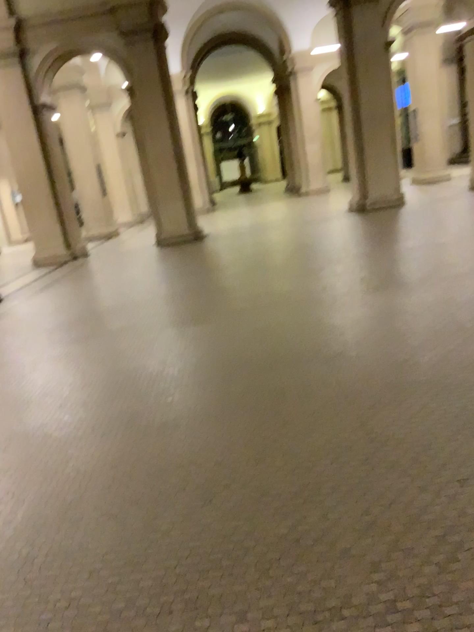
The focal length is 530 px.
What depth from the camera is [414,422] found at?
252 centimetres

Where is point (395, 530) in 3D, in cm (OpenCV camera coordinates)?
(55, 77, 183)

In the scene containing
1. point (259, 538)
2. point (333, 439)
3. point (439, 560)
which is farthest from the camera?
point (333, 439)

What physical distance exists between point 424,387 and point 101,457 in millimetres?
1763

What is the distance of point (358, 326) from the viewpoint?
409 centimetres

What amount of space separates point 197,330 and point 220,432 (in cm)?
198

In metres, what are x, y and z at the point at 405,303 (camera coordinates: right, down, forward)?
(1.42, -0.05, 4.43)

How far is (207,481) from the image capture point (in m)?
2.32

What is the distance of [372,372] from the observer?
125 inches

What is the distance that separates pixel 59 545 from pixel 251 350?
2.13 m

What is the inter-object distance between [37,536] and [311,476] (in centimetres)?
116

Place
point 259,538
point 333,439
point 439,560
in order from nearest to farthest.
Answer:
point 439,560, point 259,538, point 333,439

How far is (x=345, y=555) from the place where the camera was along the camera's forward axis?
69.2 inches

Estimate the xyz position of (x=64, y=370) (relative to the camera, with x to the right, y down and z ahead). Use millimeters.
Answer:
(-1384, 494, 4242)

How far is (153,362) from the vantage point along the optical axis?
13.3 feet

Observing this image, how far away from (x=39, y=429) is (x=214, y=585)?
186cm

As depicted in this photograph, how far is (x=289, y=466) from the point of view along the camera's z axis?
2.33 m

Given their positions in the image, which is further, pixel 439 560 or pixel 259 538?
pixel 259 538

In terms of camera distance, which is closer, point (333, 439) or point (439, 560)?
point (439, 560)

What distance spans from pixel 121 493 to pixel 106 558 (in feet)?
1.37

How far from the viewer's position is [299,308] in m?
4.81

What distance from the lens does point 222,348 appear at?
4.11m
